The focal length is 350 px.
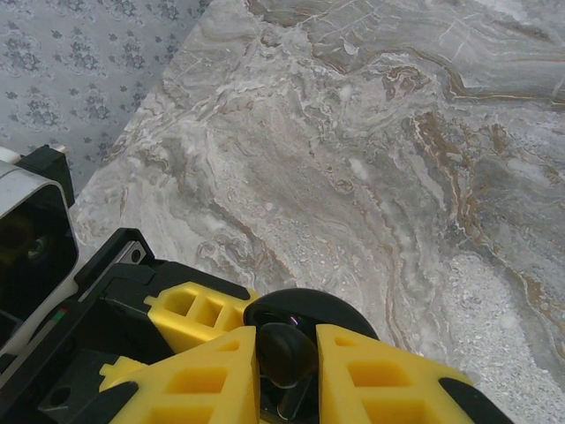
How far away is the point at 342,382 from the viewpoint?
0.206 feet

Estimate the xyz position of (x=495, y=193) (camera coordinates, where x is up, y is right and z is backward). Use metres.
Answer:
(0.018, 0.196, -0.316)

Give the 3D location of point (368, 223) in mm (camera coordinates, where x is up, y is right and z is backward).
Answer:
(-11, 88, -358)

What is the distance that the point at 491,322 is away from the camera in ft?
0.93

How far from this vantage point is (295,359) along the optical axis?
8.4 centimetres

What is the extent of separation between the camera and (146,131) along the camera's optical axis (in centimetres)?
58.0

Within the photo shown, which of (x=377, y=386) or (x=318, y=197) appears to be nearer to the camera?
(x=377, y=386)

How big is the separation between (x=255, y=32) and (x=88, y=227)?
0.41 m

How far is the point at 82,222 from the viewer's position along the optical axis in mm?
567

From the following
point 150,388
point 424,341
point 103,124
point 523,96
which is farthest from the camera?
point 103,124

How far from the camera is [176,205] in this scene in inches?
19.15

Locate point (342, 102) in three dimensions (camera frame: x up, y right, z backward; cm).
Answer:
(13.6, 7.3, -42.6)

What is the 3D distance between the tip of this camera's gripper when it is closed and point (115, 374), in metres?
0.06

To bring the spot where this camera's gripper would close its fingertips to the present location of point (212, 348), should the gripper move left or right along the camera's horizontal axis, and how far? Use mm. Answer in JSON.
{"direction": "left", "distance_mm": 17}

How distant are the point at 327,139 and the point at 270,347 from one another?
0.36 m

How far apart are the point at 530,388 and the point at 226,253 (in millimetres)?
314

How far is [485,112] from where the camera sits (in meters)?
0.35

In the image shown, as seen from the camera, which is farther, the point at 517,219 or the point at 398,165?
the point at 398,165

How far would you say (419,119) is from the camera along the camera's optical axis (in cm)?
37.5

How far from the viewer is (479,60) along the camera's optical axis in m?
0.37

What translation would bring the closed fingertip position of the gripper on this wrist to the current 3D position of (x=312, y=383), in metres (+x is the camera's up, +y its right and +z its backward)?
(-0.014, 0.007, -0.005)

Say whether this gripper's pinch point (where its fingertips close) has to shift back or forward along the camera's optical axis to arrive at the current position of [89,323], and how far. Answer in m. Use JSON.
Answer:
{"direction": "forward", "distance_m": 0.031}

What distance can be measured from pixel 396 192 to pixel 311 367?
29.7cm

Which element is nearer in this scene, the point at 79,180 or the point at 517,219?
the point at 517,219

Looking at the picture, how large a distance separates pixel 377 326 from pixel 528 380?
117mm

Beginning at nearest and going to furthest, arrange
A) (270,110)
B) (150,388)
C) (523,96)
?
(150,388) → (523,96) → (270,110)

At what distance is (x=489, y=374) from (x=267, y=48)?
49.3cm
